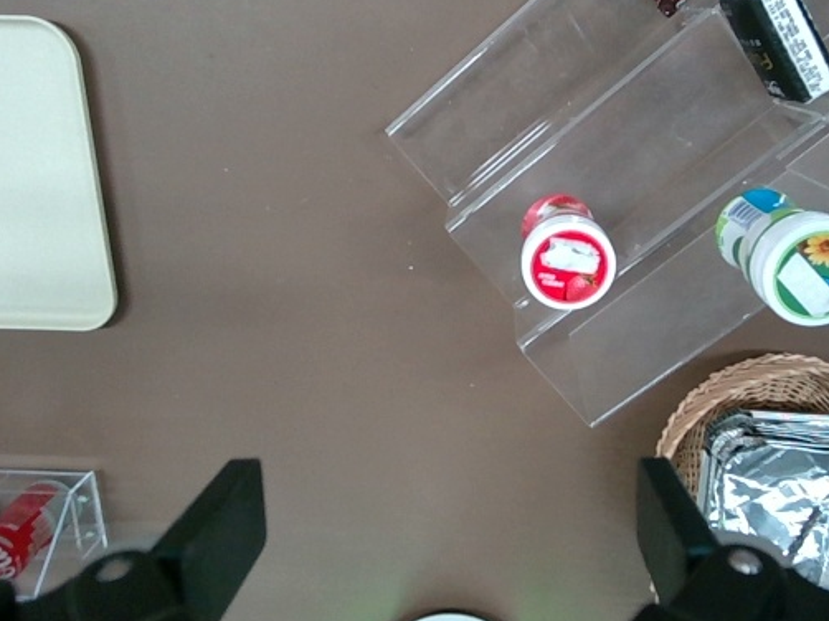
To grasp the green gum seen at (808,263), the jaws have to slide right.
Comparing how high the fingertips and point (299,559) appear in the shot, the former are higher.
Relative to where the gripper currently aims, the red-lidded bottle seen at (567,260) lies 2.0 in right and 0.6 in up.
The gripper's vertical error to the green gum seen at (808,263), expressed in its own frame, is 1.0 in up.
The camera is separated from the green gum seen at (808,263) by 11.8 in.
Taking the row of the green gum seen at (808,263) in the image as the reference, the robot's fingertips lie below it.
